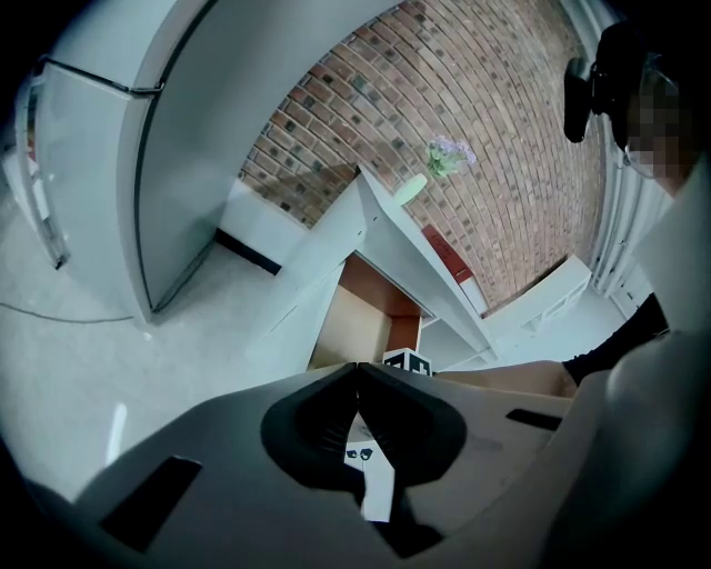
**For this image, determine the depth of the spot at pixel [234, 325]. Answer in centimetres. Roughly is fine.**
66

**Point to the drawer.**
[356, 328]

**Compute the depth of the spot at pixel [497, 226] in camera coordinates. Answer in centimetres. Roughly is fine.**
86

